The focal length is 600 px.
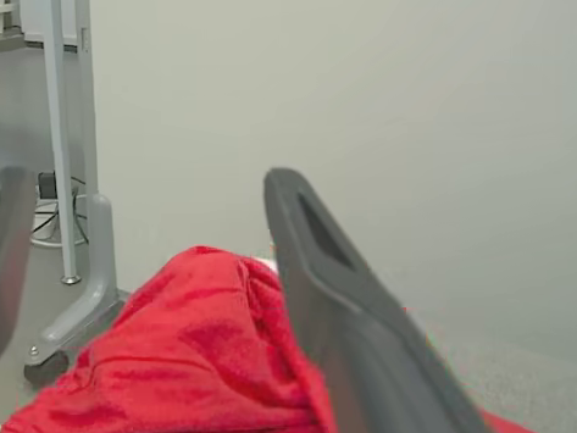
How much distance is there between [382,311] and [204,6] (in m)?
0.717

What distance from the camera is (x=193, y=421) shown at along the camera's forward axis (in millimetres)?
256

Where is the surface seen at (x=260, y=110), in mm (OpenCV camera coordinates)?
(-34, -135, 762)

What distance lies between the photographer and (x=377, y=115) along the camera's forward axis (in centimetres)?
71.2

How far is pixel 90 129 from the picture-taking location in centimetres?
87.7

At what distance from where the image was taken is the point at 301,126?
0.749m

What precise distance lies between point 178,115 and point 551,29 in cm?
45.0

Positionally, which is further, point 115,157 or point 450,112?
point 115,157

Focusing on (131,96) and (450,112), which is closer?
(450,112)

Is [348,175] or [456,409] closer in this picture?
[456,409]

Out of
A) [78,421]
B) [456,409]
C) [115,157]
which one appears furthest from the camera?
[115,157]

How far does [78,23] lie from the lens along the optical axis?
2.655 feet

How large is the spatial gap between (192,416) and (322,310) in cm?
19.4

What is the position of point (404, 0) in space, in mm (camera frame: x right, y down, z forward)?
(124, -231, 650)

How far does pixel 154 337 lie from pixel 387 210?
20.50 inches

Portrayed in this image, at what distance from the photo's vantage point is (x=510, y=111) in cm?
66.0

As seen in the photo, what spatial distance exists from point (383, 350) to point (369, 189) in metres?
0.684

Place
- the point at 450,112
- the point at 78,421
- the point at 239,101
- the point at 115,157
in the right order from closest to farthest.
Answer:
the point at 78,421, the point at 450,112, the point at 239,101, the point at 115,157

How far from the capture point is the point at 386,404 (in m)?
0.070

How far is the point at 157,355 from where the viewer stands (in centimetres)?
26.3

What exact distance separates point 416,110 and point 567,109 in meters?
0.143

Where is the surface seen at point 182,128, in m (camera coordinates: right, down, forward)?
(-0.145, -0.121, 0.815)

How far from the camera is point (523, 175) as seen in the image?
2.237 feet
